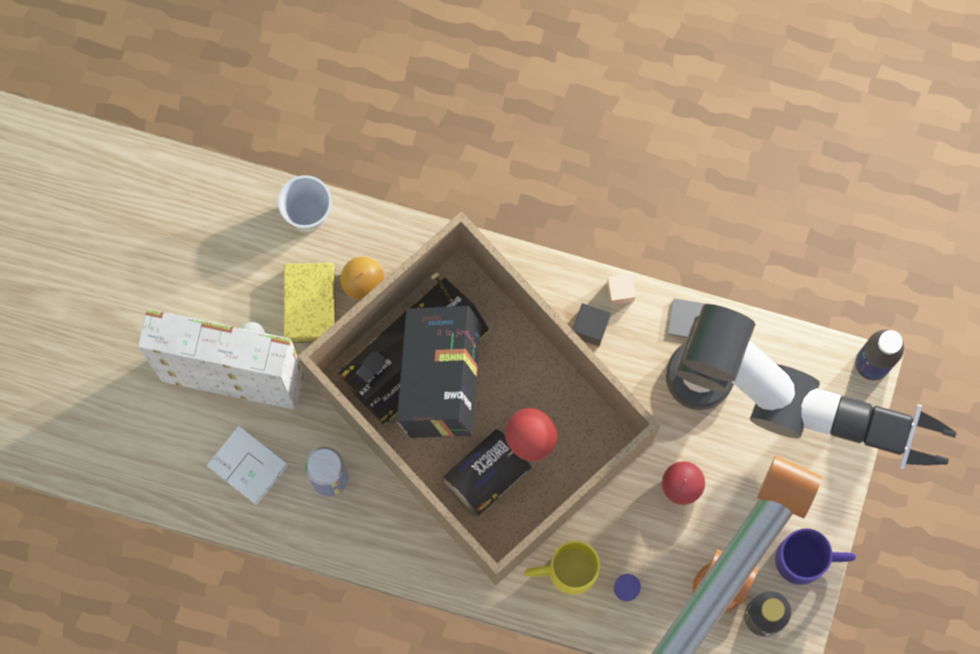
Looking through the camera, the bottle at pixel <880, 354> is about 3.67 m away.
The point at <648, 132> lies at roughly 4.78 m from the camera.
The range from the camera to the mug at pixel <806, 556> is 3.75 m.
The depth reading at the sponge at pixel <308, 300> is 3.79 m.
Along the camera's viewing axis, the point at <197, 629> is 4.61 m out.
